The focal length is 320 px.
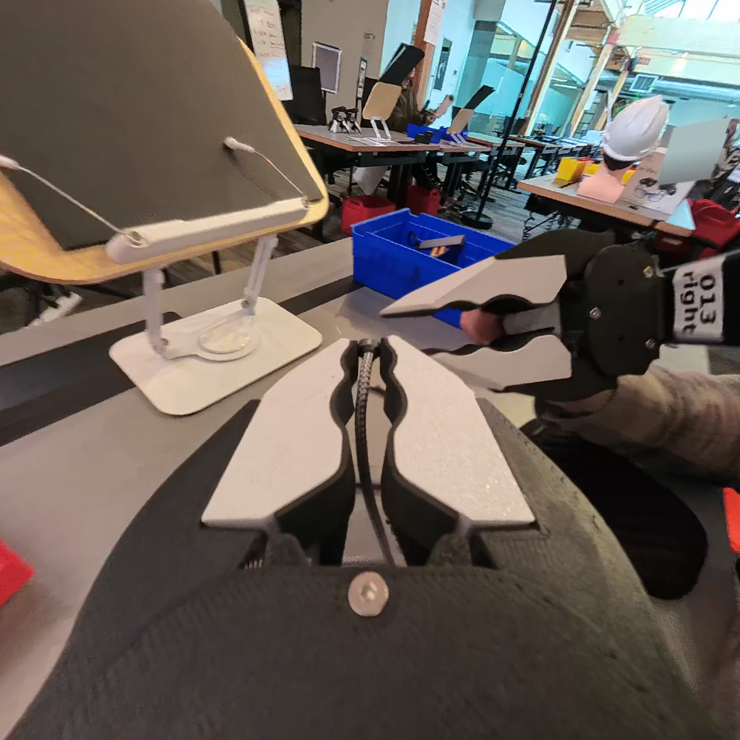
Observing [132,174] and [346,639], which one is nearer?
[346,639]

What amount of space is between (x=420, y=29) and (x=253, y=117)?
471.6 centimetres

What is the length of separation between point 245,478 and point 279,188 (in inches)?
15.11

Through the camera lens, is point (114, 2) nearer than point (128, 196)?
No

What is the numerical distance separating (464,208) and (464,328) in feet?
14.39

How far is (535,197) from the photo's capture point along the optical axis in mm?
1744

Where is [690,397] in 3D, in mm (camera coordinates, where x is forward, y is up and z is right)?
(266, -22, 263)

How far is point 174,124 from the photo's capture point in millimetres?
298

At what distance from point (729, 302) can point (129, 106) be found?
1.429 feet

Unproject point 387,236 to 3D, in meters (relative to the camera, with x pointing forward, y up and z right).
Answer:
(0.669, 0.277, 0.036)

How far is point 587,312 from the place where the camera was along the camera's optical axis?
0.18 metres

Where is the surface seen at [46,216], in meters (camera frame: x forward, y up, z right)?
(0.220, 0.106, -0.222)

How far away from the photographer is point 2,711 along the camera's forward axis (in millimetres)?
181

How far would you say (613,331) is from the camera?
18.0 cm

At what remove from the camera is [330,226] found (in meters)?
2.99

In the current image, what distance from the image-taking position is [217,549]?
0.06m

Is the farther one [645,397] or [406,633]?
[645,397]

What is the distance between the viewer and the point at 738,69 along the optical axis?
4.63m

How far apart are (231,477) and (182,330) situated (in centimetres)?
43.7

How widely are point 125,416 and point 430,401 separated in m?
0.36

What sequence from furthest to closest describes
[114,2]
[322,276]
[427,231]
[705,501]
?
[427,231]
[322,276]
[705,501]
[114,2]

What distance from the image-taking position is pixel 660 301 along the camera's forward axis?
184 millimetres

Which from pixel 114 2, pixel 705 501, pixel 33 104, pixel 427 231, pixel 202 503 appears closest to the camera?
pixel 202 503
